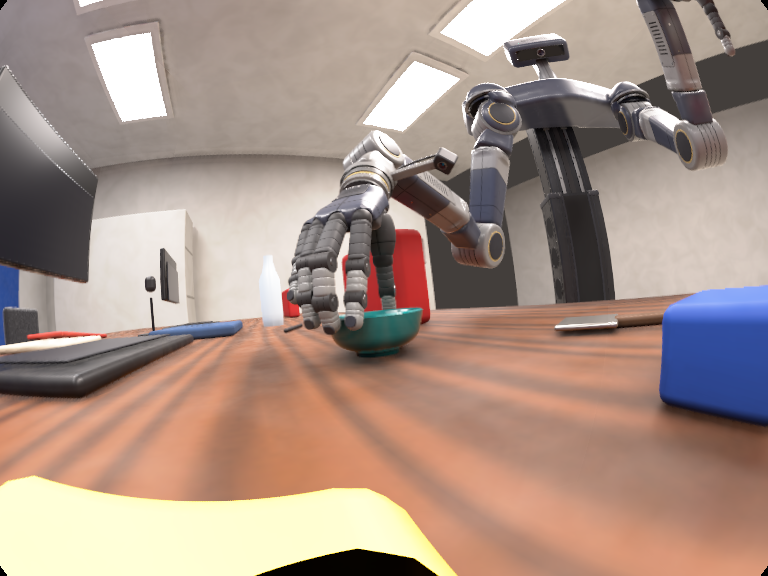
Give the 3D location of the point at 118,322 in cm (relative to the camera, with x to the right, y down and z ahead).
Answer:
(-302.2, 39.3, 224.1)

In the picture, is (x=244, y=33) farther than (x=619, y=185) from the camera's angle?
No

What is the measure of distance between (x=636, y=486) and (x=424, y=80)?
3.423 metres

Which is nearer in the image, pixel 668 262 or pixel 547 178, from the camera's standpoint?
pixel 547 178

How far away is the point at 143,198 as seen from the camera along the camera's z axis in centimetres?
288.5

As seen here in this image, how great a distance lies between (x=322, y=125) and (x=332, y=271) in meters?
3.879

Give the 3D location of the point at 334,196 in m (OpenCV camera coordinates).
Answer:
(-0.773, -1.428, 4.263)

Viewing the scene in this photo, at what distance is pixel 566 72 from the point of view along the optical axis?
7.197 feet

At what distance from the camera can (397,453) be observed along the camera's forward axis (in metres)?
0.079

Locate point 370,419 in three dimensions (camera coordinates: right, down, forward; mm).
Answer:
(-6, 54, 109)

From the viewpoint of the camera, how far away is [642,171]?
11.209 feet

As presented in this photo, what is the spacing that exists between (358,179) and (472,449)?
0.950ft

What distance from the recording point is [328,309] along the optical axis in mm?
198

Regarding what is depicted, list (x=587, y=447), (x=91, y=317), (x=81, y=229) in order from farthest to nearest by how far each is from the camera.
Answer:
(x=91, y=317), (x=81, y=229), (x=587, y=447)

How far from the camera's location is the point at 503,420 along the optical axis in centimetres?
9.0

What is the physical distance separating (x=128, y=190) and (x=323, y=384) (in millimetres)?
4685

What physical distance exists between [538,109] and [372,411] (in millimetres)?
788

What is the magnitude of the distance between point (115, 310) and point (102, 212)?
5.450 ft

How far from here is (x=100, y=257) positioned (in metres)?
2.156

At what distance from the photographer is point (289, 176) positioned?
3.945 meters

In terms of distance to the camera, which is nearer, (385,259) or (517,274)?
(385,259)

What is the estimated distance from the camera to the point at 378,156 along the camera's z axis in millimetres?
333

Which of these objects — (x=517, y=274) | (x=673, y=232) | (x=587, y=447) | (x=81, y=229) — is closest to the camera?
(x=587, y=447)
